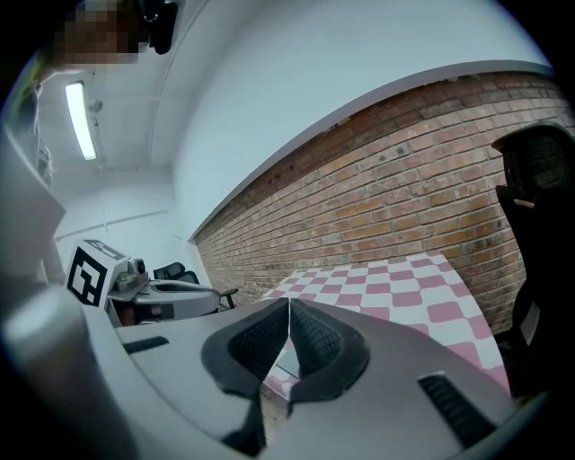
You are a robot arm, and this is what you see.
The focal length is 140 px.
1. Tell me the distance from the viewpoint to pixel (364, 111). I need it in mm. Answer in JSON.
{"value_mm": 455}
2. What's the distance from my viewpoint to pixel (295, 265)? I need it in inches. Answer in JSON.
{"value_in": 35.6}
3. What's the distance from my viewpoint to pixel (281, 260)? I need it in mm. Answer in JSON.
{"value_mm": 972}
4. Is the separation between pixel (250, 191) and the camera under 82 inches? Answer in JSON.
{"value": true}
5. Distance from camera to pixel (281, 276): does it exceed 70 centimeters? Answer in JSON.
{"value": true}
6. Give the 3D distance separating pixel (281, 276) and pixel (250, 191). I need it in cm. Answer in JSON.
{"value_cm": 70.0}
